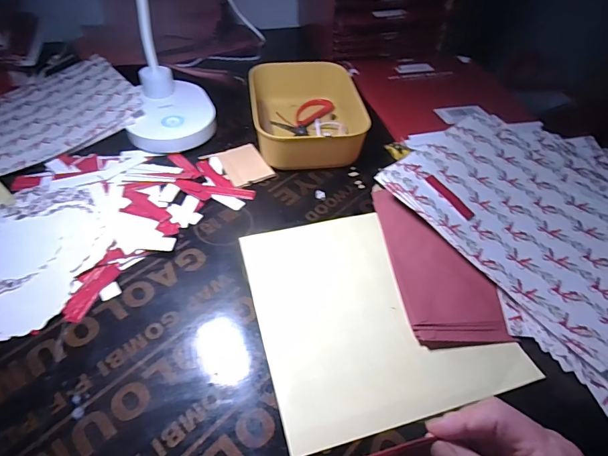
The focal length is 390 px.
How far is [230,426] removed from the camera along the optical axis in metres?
0.286

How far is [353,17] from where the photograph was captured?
62.1 centimetres

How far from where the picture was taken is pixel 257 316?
34.8 cm

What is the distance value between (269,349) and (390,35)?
576 mm

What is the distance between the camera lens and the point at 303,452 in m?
0.277

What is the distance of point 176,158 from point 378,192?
0.259 metres

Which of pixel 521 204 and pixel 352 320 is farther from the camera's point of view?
pixel 521 204

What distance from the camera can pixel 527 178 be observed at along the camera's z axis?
0.421 m

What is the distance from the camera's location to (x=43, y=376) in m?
0.308

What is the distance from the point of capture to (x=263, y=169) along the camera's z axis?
19.25 inches

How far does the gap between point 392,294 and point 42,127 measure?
0.495 metres

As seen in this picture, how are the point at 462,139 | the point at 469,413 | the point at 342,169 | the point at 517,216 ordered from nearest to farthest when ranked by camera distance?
the point at 469,413, the point at 517,216, the point at 462,139, the point at 342,169

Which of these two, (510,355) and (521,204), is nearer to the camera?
(510,355)

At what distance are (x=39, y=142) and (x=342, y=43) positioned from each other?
470 millimetres

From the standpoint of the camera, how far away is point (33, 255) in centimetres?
37.0

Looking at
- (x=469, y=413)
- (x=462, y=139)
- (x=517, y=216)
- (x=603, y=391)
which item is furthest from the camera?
(x=462, y=139)

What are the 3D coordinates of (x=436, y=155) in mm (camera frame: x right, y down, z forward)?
(146, -79, 426)

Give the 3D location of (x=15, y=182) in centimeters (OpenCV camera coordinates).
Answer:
(-33.7, -5.4, 45.3)

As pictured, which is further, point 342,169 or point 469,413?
point 342,169

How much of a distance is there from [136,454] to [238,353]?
98 millimetres

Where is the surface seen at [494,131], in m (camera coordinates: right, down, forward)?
(0.225, -0.114, 0.458)

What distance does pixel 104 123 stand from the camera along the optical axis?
503 millimetres

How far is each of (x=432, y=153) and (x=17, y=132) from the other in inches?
20.66
